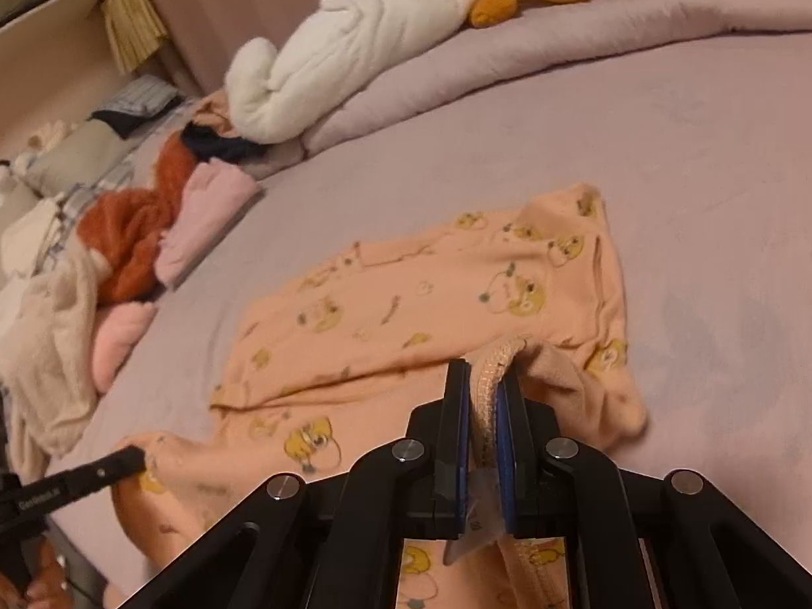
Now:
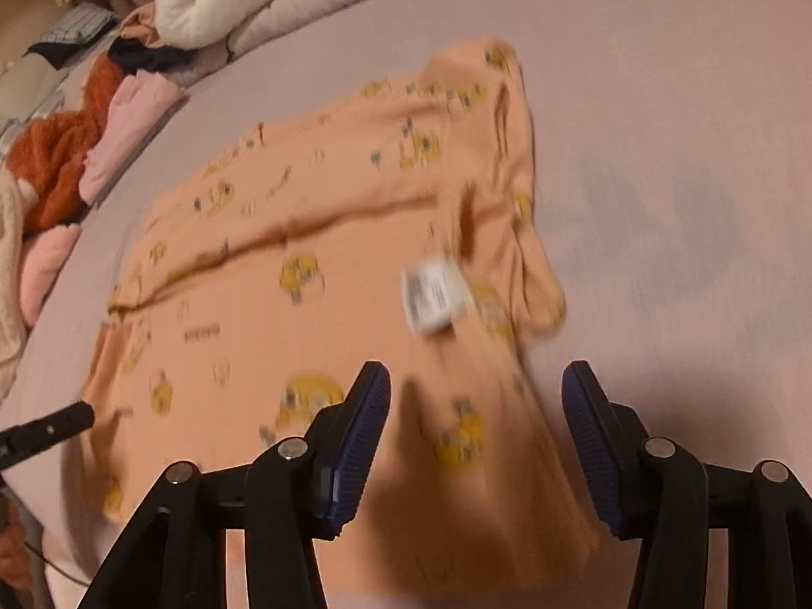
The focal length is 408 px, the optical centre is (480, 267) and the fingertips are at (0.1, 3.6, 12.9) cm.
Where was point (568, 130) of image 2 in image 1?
[652, 274]
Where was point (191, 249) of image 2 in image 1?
[304, 366]
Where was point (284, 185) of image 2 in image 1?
[395, 314]
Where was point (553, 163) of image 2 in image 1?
[641, 307]
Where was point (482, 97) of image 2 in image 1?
[579, 248]
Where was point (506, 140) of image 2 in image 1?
[602, 289]
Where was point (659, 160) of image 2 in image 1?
[728, 299]
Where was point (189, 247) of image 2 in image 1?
[300, 362]
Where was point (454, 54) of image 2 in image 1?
[548, 200]
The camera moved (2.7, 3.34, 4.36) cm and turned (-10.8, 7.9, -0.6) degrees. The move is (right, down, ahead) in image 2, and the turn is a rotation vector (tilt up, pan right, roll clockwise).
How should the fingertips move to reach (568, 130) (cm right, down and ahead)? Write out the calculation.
Same point in image 1: (652, 274)
Lens distortion: too large to triangulate
Depth by eye: about 21.0 cm
Right of the camera: about 4.8 cm
Down from the camera: about -7.5 cm
From the fingertips = (right, down, depth) - fingertips = (4.8, -7.5, 21.0) - (0.1, 3.6, 12.9) = (4.7, -11.1, 8.1) cm
Would closing now pinch that exact spot? no
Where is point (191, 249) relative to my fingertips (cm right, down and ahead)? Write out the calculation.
Same point in image 1: (304, 366)
Lens distortion: too large to triangulate
Depth by eye: about 23.7 cm
Right of the camera: about -20.5 cm
Down from the camera: about -1.3 cm
From the fingertips = (right, down, depth) - fingertips = (-20.5, -1.3, 23.7) - (0.1, 3.6, 12.9) = (-20.6, -4.9, 10.8) cm
Would closing now pinch that exact spot? no
